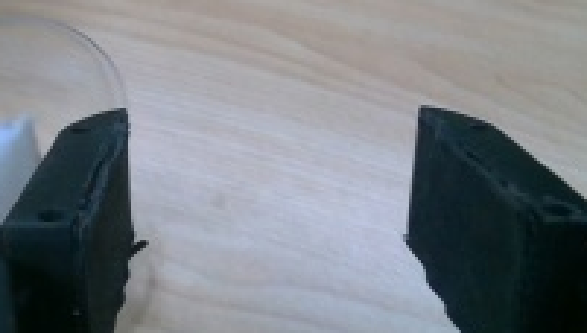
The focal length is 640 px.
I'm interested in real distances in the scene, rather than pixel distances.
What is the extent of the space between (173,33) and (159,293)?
0.118m

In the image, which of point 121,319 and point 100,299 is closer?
point 100,299

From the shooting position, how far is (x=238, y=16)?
0.281m

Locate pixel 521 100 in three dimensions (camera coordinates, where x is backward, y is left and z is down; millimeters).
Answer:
(-260, -88, -26)

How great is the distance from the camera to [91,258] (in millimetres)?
75

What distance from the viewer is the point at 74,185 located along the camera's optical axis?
7.8 centimetres

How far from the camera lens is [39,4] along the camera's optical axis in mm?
283

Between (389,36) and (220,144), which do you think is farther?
(389,36)

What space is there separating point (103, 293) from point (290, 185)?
15.9 cm

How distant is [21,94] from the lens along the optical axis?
0.840 feet

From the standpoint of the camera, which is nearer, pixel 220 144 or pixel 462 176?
pixel 462 176

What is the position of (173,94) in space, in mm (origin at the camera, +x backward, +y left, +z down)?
(-257, 50, -30)

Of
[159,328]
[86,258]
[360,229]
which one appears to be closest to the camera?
[86,258]

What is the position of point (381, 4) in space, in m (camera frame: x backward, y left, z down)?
(-0.285, -0.038, -0.073)

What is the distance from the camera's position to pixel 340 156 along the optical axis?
244 mm

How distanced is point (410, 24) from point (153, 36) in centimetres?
11.3

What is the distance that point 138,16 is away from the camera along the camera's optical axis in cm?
28.0

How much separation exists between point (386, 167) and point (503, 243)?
0.534ft

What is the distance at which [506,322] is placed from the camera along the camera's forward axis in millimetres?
80

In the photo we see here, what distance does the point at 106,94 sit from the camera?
257 millimetres

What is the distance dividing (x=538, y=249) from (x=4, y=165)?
0.434ft

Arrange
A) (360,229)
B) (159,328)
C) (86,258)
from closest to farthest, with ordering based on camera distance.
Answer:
(86,258) < (159,328) < (360,229)

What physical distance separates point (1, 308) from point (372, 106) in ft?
0.684
